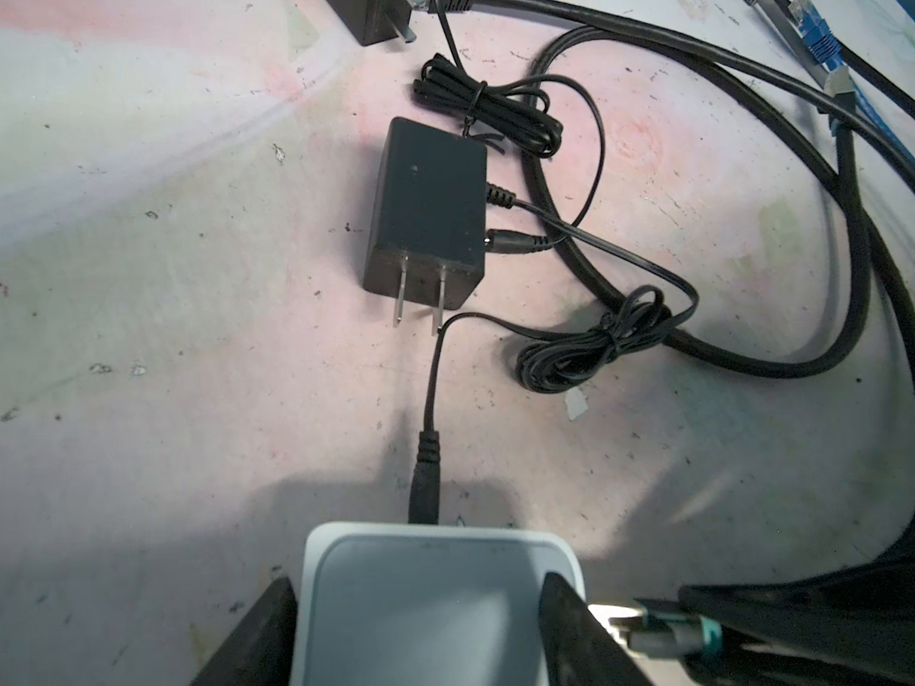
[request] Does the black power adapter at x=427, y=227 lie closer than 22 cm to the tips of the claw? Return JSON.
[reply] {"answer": true}
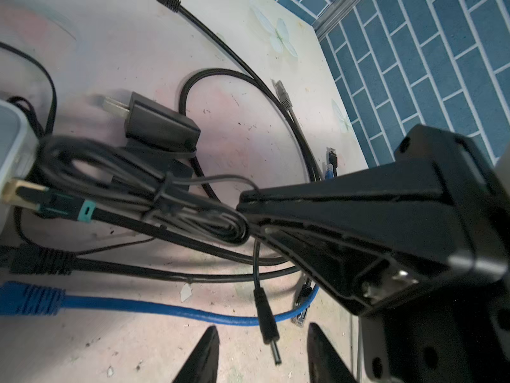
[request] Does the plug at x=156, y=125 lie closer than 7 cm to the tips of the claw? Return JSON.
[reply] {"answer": false}
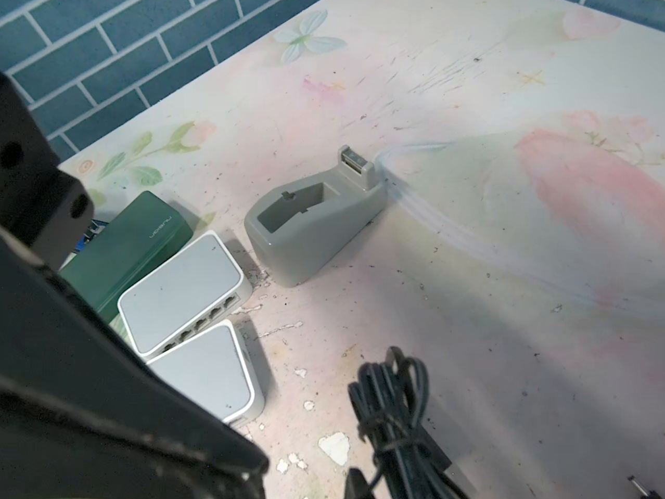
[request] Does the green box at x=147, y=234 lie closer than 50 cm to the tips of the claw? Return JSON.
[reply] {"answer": true}
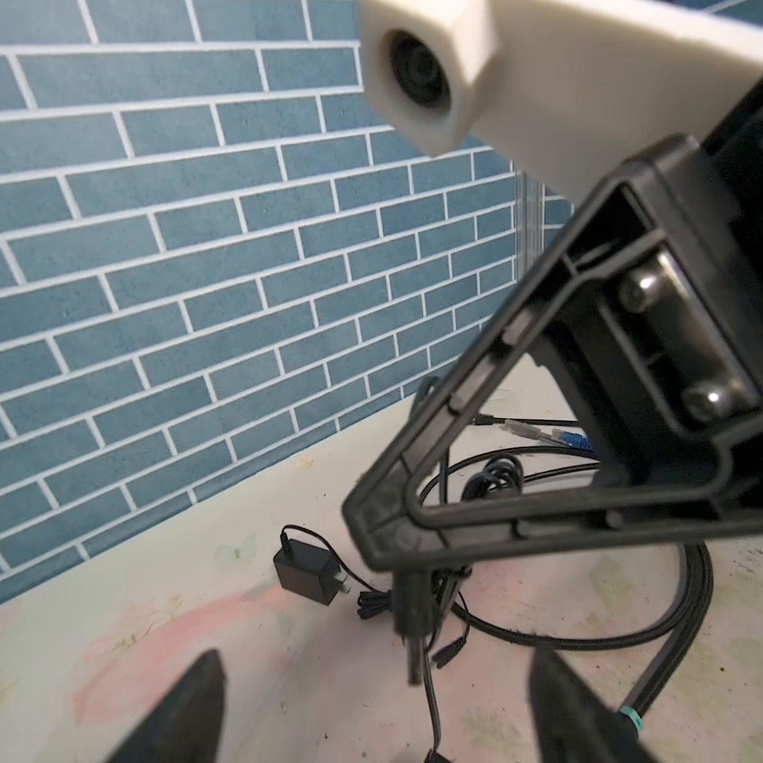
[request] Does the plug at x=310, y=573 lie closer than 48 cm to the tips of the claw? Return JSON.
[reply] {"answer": true}
